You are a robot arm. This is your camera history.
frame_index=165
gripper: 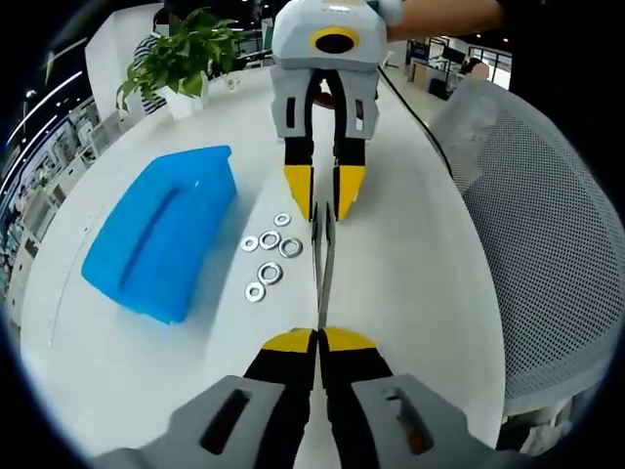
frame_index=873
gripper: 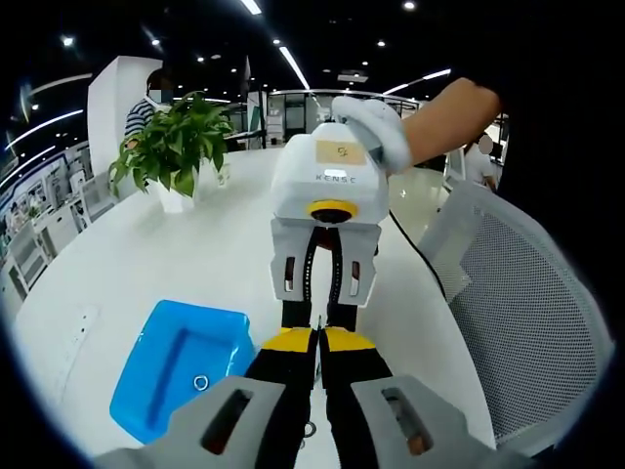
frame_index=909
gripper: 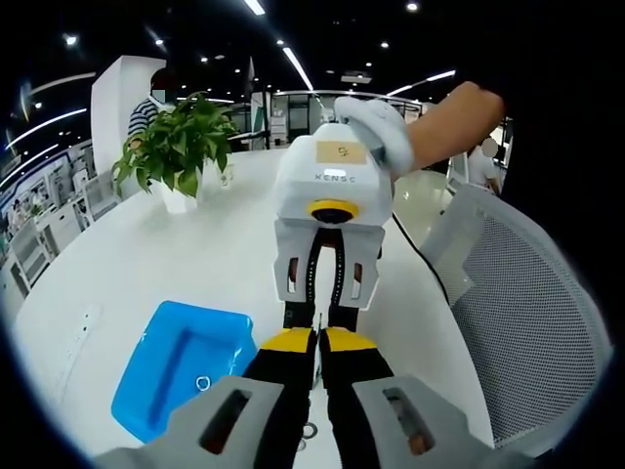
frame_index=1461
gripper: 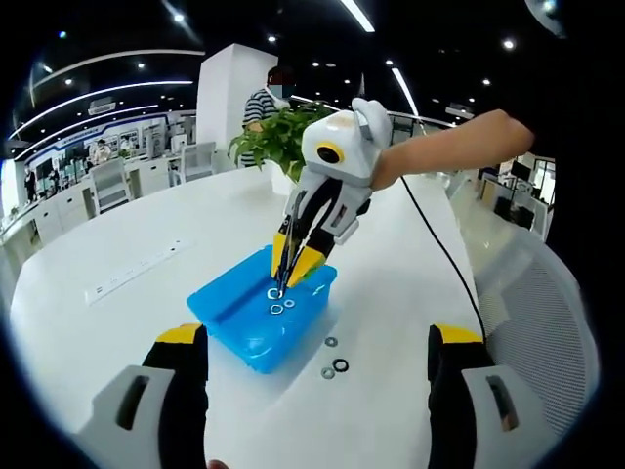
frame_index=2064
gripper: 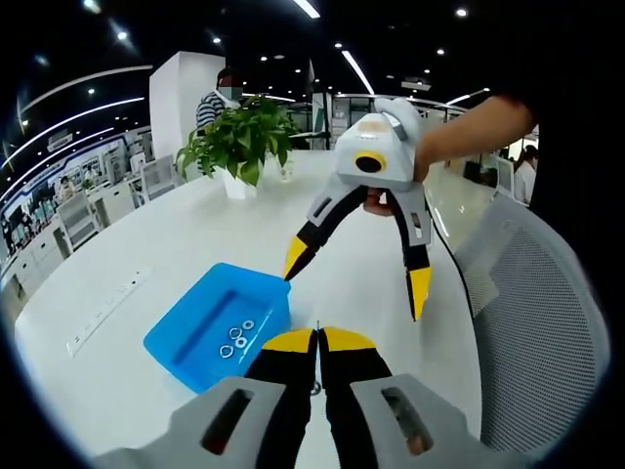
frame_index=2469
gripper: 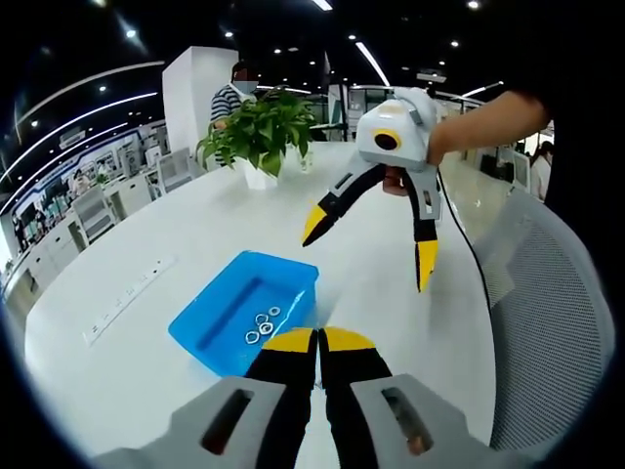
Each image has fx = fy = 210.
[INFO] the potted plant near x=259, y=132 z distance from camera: 507 mm
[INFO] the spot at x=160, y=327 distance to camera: 222 mm
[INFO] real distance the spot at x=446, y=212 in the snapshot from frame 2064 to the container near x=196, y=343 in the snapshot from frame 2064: 3121 mm
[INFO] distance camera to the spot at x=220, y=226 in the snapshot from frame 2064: 496 mm
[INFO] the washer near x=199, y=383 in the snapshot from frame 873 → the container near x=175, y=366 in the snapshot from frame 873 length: 41 mm
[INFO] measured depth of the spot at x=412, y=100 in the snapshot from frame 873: 4687 mm
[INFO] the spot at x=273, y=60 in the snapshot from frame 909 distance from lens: 3275 mm
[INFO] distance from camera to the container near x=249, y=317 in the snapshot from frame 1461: 252 mm
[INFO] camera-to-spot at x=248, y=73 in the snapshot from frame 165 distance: 983 mm
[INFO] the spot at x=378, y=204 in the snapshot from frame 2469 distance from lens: 527 mm
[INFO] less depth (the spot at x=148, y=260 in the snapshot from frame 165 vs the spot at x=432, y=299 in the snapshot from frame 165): the spot at x=432, y=299 in the snapshot from frame 165
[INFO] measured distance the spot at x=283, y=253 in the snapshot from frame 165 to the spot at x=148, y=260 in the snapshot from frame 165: 144 mm
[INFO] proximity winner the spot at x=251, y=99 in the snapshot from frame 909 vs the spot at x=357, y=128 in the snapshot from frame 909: the spot at x=357, y=128 in the snapshot from frame 909
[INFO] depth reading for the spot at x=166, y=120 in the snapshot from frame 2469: 2416 mm
